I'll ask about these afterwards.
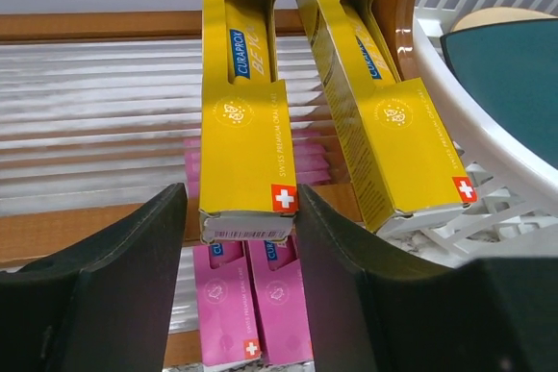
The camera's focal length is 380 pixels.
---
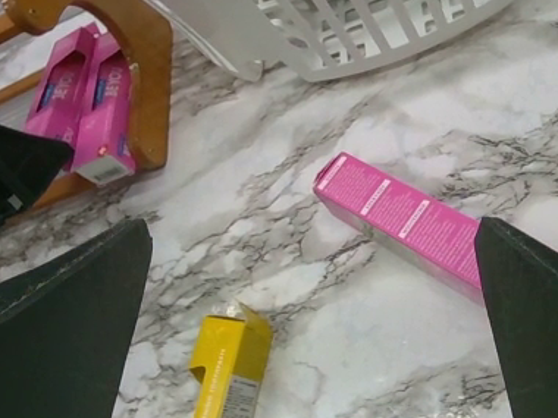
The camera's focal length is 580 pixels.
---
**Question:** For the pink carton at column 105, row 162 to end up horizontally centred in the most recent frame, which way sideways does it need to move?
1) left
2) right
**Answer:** 2)

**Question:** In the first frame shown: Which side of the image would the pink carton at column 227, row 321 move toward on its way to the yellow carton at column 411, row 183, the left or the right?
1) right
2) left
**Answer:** 1)

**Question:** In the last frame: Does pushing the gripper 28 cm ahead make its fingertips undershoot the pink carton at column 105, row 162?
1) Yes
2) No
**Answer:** 2)

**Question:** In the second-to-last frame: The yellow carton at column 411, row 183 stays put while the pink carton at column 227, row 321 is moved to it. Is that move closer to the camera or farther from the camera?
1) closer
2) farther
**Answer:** 1)

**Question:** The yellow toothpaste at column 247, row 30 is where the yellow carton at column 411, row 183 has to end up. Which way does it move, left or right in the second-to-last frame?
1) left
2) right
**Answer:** 1)

